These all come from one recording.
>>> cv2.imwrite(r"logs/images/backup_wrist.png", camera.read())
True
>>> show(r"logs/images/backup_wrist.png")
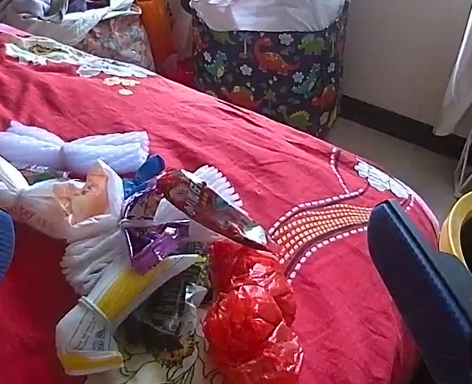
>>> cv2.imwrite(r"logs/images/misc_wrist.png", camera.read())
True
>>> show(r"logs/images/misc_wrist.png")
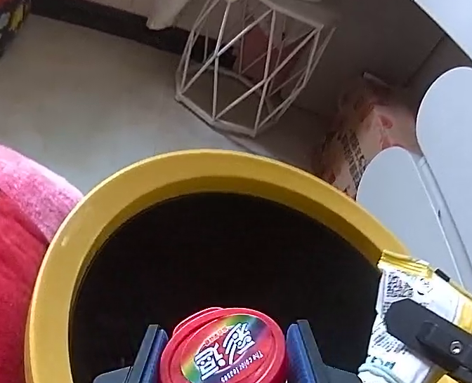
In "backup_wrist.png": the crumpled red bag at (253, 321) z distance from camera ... 242 mm
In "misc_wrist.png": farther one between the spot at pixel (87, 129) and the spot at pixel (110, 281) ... the spot at pixel (87, 129)
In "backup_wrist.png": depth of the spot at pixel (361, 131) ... 1634 mm
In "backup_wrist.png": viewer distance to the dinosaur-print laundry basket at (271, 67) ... 1262 mm
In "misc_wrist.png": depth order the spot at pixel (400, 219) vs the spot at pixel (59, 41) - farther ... the spot at pixel (59, 41)
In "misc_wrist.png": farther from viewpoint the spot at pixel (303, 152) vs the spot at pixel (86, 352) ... the spot at pixel (303, 152)
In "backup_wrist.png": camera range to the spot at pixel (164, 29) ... 1667 mm
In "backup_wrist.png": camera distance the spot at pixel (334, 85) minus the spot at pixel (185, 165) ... 967 mm
